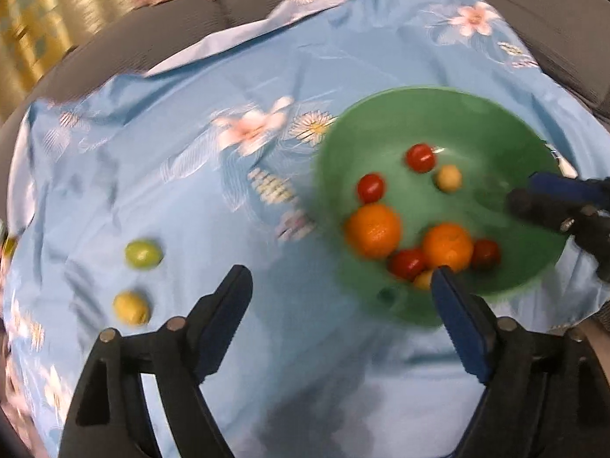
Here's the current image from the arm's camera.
The breadth of the red tomato located at (420, 157) is about 3.0cm.
Between the blue floral cloth and the large orange located at (374, 229), the lens is nearest to the large orange.
